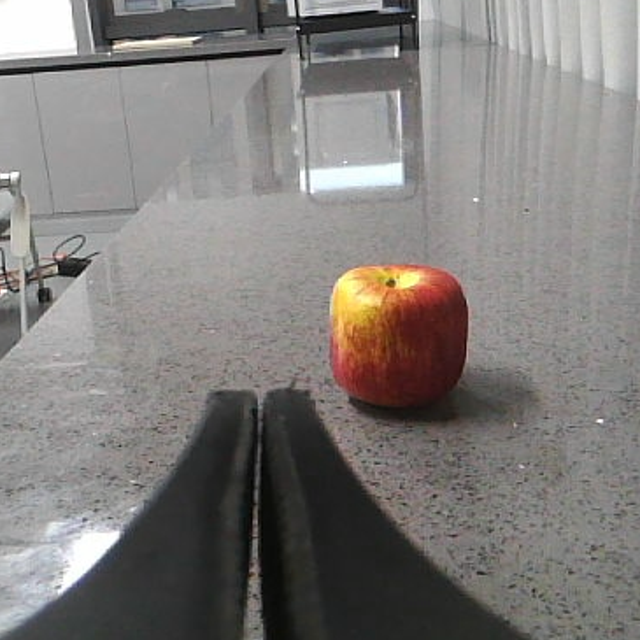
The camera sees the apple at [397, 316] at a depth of 403 mm.
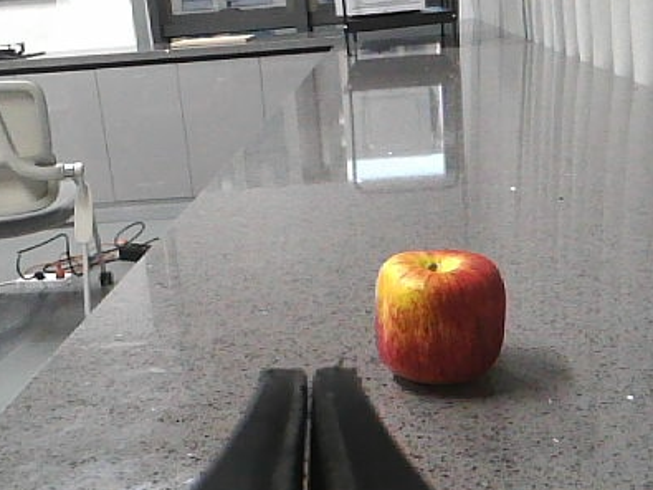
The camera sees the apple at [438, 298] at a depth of 403 mm.
